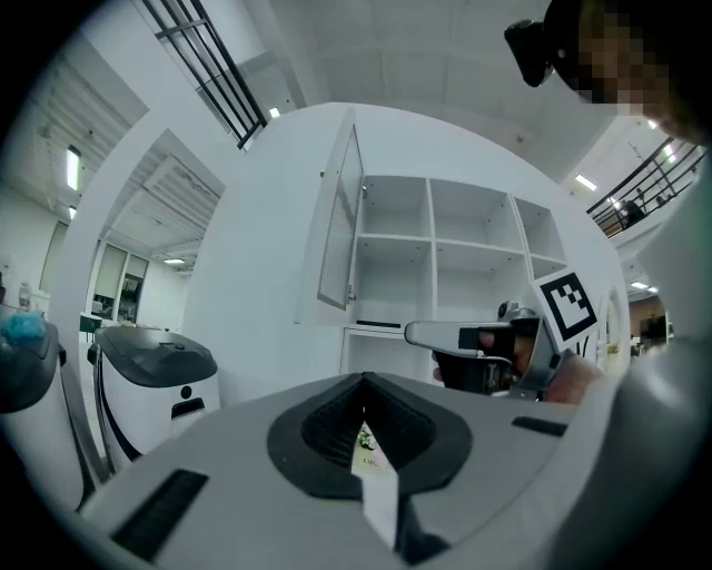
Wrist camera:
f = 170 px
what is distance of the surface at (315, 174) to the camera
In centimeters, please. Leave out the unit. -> 103.0
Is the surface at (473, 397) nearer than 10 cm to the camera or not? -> yes
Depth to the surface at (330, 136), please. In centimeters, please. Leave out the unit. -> 114.4
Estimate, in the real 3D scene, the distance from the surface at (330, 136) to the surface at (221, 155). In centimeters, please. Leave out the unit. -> 102.3
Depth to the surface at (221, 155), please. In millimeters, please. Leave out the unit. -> 1049
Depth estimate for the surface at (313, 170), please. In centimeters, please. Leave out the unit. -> 104.5
